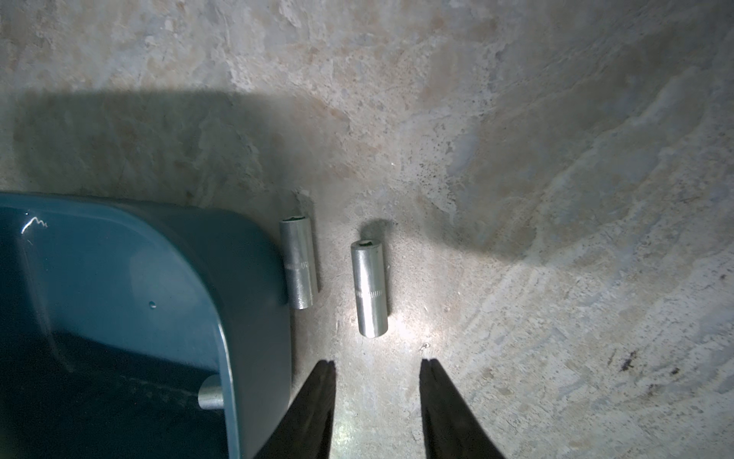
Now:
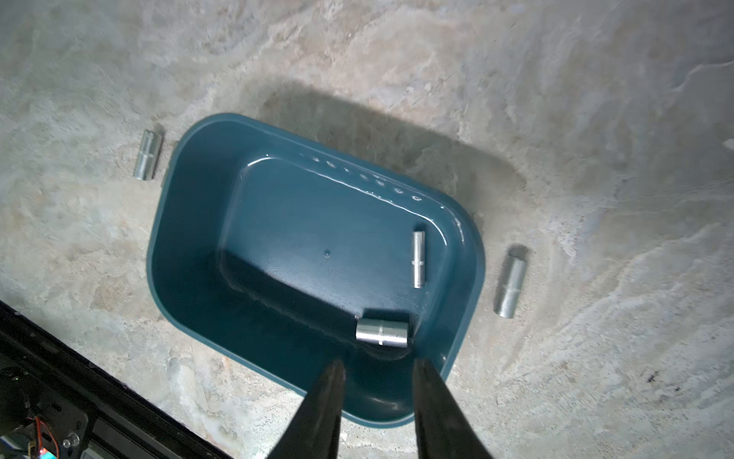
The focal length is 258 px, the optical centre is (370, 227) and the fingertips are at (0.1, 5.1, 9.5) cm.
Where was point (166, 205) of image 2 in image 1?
out of view
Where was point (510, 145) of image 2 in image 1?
[306, 69]
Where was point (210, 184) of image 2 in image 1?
out of view
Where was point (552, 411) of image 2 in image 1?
[491, 437]
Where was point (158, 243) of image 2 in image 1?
out of view
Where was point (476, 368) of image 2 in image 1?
[372, 401]
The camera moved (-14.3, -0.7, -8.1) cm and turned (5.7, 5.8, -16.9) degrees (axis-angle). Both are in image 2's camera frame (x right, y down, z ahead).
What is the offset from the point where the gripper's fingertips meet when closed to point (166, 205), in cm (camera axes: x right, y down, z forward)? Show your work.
In image 1: out of view, so can't triangulate
Estimated depth ≈ 20.6 cm
Right of the camera ≈ -16.4 cm
Down from the camera ≈ -1.6 cm
From the fingertips = (right, down, depth) − fingertips = (-16.4, -1.6, 20.6) − (0.1, 5.1, 9.5) = (-16.5, -6.7, 11.1) cm
Between the fingers? no
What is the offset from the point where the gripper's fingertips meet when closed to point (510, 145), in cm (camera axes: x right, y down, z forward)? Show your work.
In image 1: (306, 69)
Lens distortion: small
Corrected for the turn = (306, 69) rotated by (-5.7, -5.8, 16.9) degrees = (326, 85)
Disparity in x = 326 − 510 = -184 px
Pixels from centre = 326 − 370 = -44 px
Depth = (focal length × move right − pixels from centre × move ahead) ÷ disparity = (258 × (-14.3) − (-44) × (-8.1)) ÷ (-184) = (-3689.4 − 356.4) ÷ (-184) = -4045.8 ÷ (-184) = 22.0 cm
Right of the camera ≈ 11.9 cm
Down from the camera ≈ -6.4 cm
From the fingertips = (right, down, depth) − fingertips = (11.9, -6.4, 22.0) − (0.1, 5.1, 9.5) = (11.8, -11.5, 12.5) cm
Between the fingers? no
